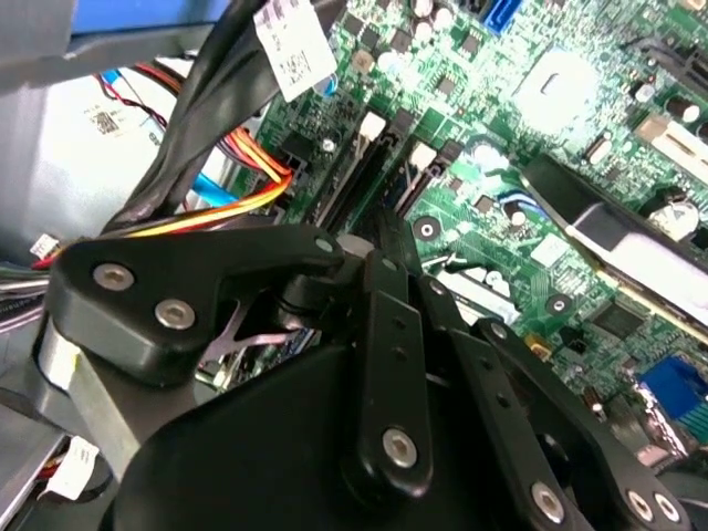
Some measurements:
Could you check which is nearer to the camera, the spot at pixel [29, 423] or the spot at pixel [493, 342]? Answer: The spot at pixel [493, 342]
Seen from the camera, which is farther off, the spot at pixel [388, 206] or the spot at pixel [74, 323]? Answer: The spot at pixel [388, 206]
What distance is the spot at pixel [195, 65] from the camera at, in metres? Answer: 0.104 m
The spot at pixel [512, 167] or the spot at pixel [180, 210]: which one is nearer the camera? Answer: The spot at pixel [180, 210]
